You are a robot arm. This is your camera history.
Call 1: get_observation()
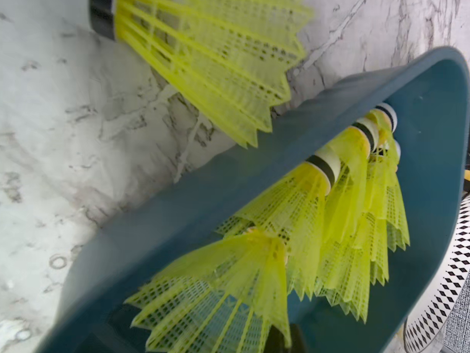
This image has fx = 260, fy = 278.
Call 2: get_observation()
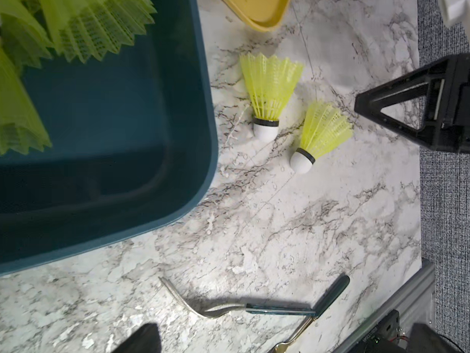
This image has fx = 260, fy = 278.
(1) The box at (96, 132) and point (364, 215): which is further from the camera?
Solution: point (364, 215)
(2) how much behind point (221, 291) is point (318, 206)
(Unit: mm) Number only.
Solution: 73
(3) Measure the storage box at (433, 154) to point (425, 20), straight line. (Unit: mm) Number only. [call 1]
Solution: 115
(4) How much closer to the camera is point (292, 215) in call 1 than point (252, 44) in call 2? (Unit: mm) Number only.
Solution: 158
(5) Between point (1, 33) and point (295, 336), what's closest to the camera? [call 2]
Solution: point (1, 33)
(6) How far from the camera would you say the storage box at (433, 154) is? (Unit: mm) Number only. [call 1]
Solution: 164
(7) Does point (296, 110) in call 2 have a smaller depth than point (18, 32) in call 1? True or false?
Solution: False.
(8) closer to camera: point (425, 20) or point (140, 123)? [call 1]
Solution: point (140, 123)
